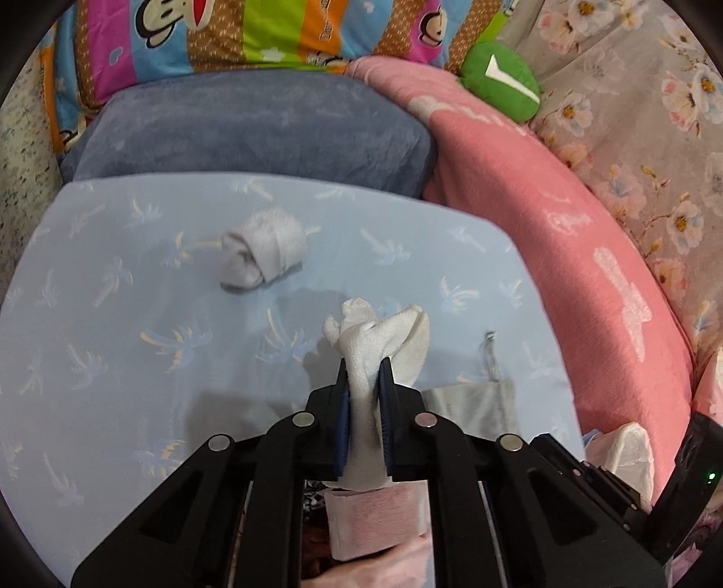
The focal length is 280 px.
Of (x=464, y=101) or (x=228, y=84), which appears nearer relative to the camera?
(x=228, y=84)

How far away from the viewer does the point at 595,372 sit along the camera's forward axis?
33.2cm

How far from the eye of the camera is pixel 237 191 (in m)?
0.251

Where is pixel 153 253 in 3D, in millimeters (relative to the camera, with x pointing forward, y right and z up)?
(187, -187, 36)

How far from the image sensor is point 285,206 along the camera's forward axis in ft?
0.846

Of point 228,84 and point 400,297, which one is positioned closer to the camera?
point 400,297

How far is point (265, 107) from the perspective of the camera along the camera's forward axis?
1.290 ft

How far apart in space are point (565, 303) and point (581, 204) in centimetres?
38.1

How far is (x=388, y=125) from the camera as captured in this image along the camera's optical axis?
1.601 feet

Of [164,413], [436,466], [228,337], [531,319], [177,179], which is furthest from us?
[531,319]

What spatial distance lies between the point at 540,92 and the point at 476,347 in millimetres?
1168

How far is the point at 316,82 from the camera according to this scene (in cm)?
54.4

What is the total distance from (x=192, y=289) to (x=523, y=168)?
60.2cm

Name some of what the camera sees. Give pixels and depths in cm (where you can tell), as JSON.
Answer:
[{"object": "pale blue palm-print cushion cover", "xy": [113, 316]}, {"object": "crumpled white knitted sock", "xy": [377, 343], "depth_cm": 11.1}, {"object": "ball", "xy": [262, 251], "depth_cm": 17.6}, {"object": "pink fleece blanket", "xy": [564, 253], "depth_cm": 36.1}, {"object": "slate-blue plush cushion", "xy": [253, 131], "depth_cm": 34.9}]

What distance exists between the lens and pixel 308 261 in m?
0.232

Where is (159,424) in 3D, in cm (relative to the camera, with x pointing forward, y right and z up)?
(12.9, -13.6, -8.4)

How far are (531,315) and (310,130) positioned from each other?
438 millimetres

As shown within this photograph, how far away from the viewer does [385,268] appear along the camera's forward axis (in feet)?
0.840
